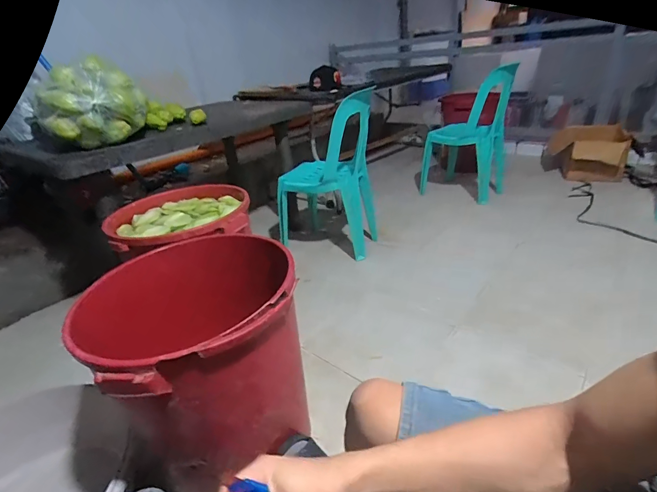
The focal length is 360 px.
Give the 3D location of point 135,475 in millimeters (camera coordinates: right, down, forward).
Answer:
(-440, 526, 830)

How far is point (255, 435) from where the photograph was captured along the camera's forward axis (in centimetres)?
75.1

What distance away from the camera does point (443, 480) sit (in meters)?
0.35

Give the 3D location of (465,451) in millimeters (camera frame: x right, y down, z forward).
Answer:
(137, 204, 362)

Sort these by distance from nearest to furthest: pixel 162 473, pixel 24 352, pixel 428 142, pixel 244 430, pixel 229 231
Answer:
pixel 244 430
pixel 162 473
pixel 229 231
pixel 24 352
pixel 428 142

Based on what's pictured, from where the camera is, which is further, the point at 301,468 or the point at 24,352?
the point at 24,352

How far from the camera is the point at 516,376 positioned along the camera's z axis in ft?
3.96

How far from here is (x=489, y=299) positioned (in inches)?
51.34

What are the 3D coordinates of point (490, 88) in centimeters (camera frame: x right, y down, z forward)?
(88.3, -86.2, 198.3)

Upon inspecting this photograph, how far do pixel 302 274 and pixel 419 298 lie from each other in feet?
1.84

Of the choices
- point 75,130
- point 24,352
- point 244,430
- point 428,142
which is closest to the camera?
point 244,430

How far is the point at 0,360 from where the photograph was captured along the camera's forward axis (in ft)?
5.06

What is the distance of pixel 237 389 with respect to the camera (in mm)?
671

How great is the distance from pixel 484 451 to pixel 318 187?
139.5 cm

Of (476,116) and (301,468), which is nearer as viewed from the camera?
(301,468)

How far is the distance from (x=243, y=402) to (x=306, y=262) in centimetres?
113.0

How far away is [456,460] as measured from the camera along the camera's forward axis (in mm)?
357

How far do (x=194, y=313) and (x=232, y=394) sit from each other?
0.29 meters

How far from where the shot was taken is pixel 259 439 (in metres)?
0.76

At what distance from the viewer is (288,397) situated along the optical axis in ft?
2.69

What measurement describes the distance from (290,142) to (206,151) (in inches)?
22.88

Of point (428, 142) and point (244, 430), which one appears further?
point (428, 142)

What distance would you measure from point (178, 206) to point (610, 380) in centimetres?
126.6
